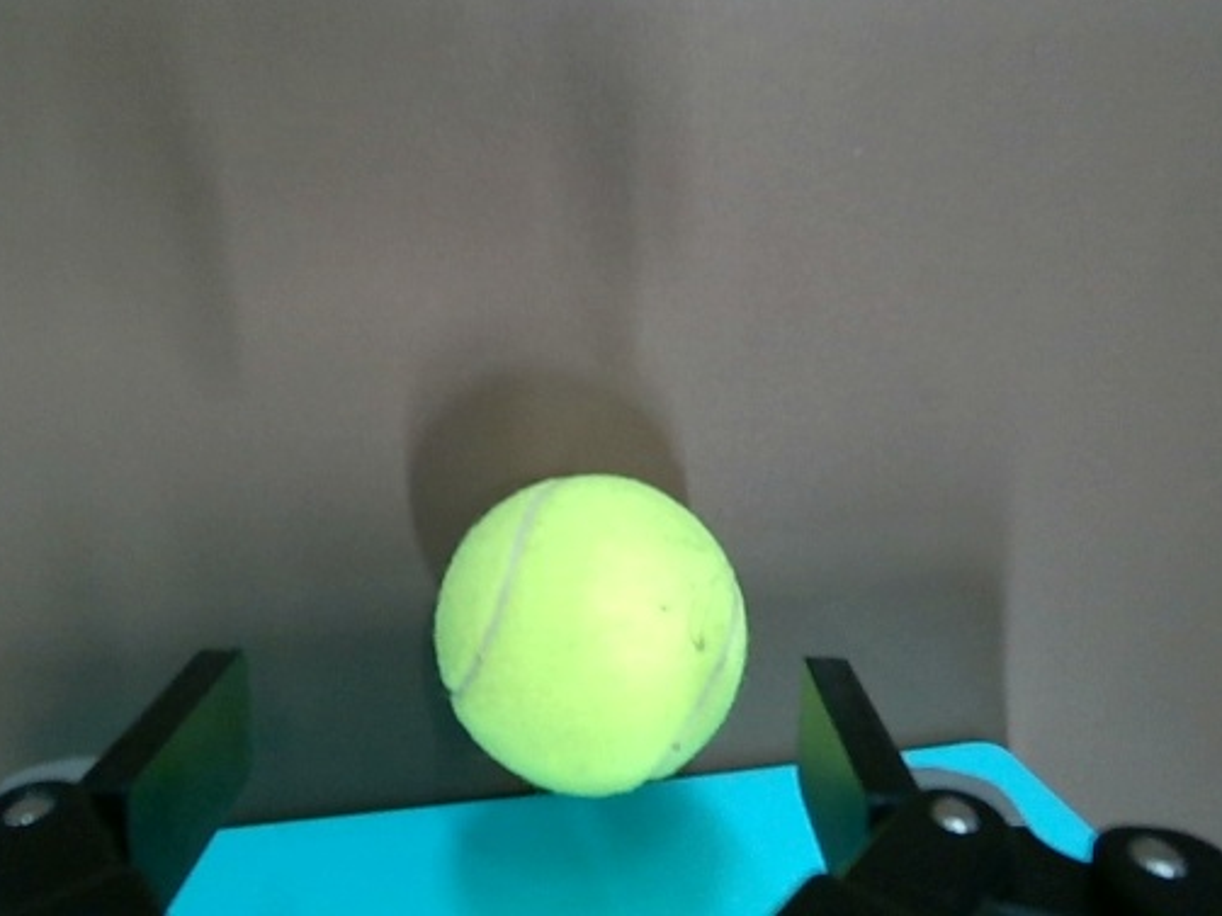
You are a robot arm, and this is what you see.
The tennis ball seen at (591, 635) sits 18.1 cm from the camera.
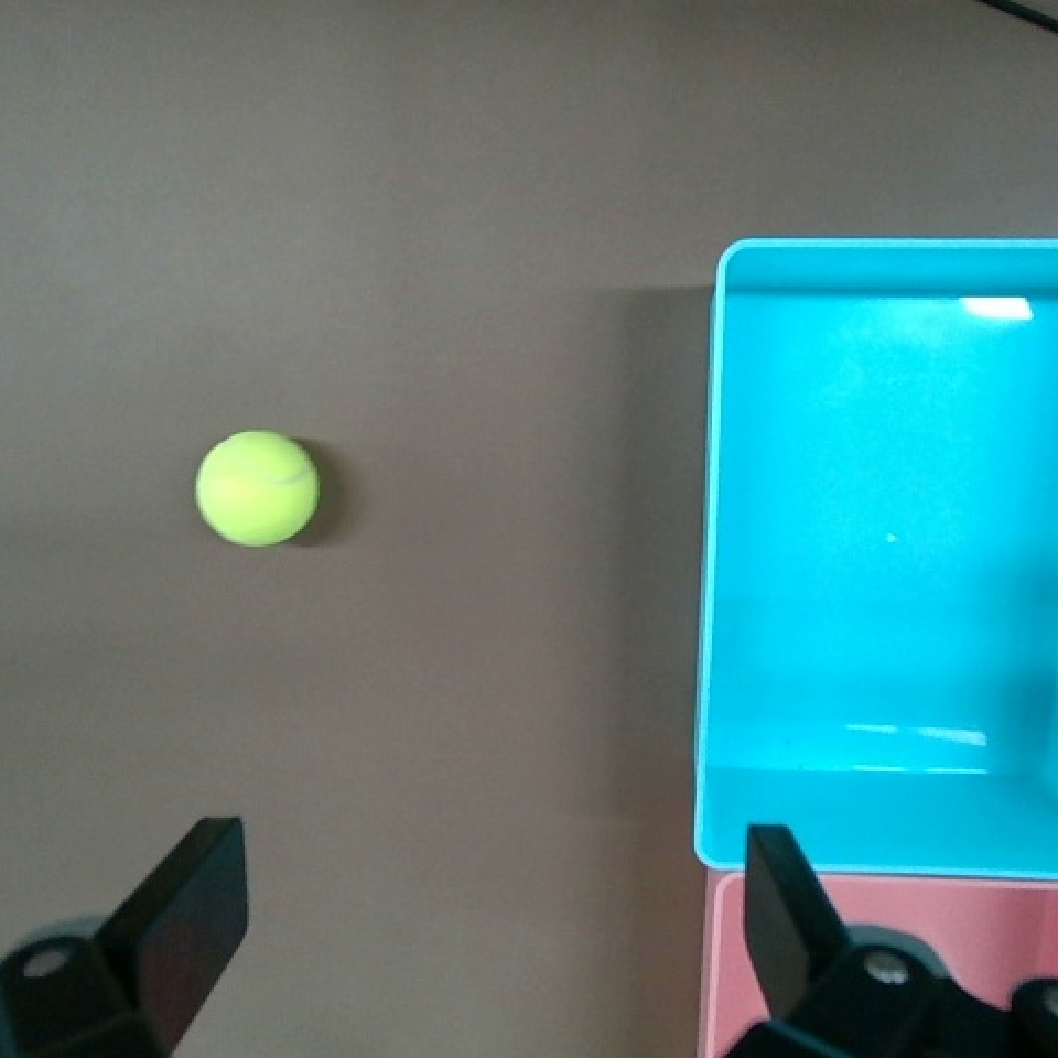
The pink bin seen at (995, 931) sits 55.5 cm from the camera.
